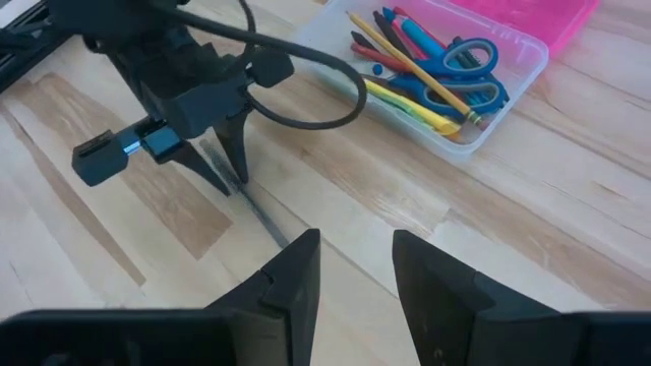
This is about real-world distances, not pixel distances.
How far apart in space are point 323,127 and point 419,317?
26.5 cm

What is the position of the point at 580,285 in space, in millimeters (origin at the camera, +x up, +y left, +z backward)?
(-74, -189, -244)

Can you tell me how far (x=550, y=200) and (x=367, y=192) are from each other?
0.151 metres

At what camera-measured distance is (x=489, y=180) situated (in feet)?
0.940

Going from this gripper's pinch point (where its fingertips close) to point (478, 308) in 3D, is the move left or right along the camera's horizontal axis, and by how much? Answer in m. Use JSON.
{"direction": "right", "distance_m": 0.017}

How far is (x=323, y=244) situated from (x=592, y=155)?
0.241 m

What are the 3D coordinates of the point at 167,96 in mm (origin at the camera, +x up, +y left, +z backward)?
(59, 105, -218)

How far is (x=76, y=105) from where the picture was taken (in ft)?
1.362

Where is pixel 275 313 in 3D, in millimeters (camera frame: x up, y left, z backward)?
(-22, 9, -57)

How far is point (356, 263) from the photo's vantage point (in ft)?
0.912

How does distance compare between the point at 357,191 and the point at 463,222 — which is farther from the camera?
the point at 357,191

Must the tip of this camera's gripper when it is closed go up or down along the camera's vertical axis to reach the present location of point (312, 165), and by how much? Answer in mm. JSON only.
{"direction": "up", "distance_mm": 38}

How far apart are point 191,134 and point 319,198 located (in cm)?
12.5

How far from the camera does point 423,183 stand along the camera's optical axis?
29.6 centimetres

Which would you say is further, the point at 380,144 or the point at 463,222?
the point at 380,144

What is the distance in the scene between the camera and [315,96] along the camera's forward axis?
0.354 meters

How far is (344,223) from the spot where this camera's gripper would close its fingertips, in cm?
18.6

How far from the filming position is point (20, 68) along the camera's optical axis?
1.491 ft

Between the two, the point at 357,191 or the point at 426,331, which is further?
the point at 357,191

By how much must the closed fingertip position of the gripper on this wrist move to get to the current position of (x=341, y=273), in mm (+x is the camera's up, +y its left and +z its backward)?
(-55, -2, -168)

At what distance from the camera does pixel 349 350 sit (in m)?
0.253

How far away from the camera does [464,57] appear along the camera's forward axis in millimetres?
310

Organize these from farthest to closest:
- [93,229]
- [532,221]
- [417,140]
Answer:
[93,229] > [417,140] > [532,221]

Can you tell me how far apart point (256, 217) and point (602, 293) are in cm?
28.0

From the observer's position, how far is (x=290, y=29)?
401 mm

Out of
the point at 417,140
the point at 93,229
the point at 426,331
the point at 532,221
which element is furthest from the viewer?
the point at 93,229

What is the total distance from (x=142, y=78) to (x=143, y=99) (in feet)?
0.084
